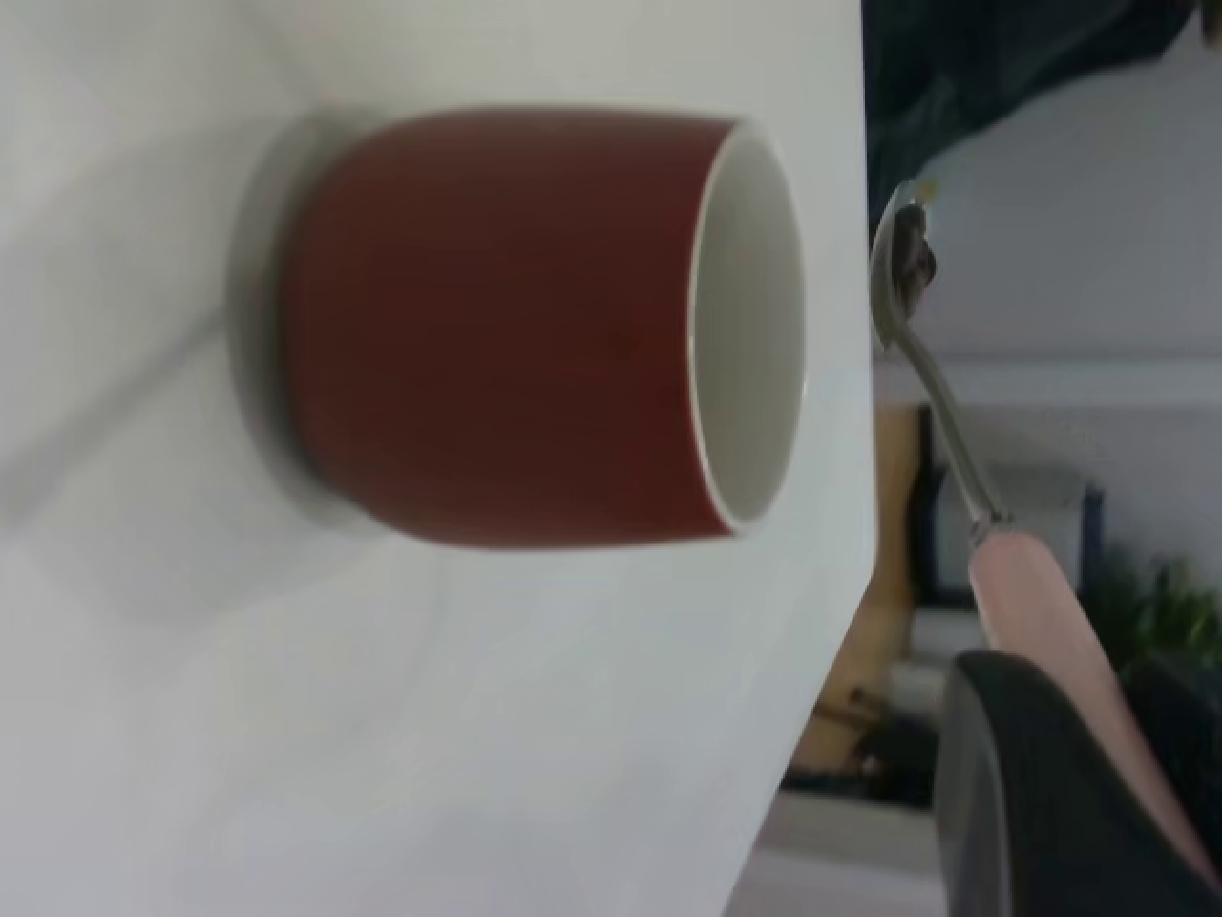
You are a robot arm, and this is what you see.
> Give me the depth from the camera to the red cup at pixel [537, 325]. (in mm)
Depth: 204 millimeters.
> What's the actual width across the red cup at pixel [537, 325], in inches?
Best guess: 4.4 inches.
